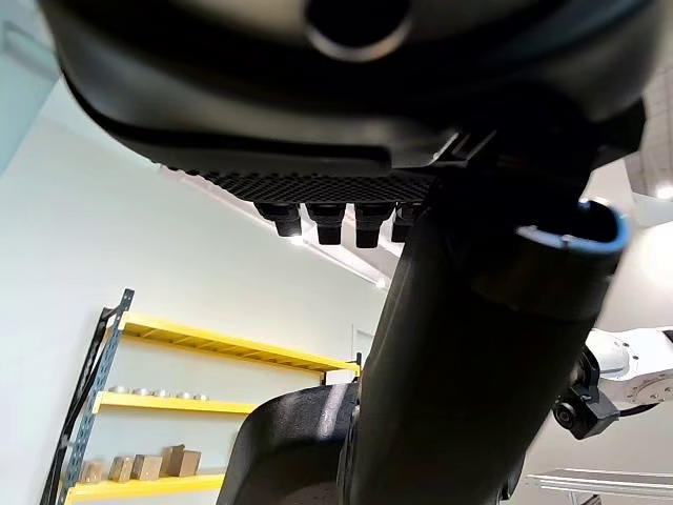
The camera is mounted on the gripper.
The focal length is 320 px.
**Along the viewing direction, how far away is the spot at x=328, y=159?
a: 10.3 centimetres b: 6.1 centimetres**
b

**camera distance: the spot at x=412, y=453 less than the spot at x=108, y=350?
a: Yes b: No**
a

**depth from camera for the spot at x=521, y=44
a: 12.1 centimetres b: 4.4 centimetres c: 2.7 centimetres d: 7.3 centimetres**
b

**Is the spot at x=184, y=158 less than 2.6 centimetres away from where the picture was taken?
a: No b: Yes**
a

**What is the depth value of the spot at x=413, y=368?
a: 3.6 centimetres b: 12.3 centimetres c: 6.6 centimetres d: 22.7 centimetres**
c

